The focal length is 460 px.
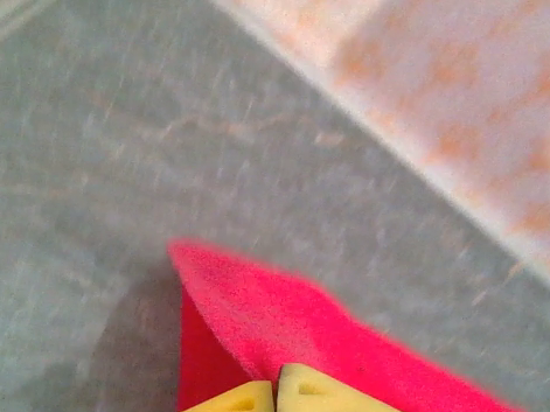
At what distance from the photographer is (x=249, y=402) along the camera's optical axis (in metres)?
0.08

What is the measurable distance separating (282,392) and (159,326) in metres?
0.29

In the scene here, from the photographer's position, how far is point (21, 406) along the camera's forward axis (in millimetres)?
292

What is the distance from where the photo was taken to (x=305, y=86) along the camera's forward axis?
1.613ft

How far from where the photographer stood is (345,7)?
1.492ft

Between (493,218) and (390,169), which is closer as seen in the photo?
(390,169)

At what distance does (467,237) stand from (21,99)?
46.3cm

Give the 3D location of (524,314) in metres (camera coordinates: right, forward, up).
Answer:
(0.284, 0.517, -0.124)

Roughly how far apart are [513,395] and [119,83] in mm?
494

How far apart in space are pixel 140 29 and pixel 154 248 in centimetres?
20.9

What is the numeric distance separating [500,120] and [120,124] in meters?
0.37

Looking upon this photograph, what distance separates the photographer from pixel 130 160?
381mm

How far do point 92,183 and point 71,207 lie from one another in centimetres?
2.5

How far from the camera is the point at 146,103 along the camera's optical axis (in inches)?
15.97

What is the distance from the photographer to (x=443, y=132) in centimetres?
50.8

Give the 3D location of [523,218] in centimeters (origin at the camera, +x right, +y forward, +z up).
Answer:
(29.5, 54.4, -1.5)

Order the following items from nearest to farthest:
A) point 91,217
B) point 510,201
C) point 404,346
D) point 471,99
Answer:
point 91,217
point 404,346
point 471,99
point 510,201

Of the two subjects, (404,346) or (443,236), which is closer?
(404,346)

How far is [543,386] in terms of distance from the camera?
0.49m

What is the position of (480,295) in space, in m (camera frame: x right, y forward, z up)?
(0.224, 0.498, -0.098)

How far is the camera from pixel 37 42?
0.38 metres

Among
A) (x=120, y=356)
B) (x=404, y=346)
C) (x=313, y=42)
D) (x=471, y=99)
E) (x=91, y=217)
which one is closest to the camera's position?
(x=120, y=356)

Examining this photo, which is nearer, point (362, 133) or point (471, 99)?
point (471, 99)
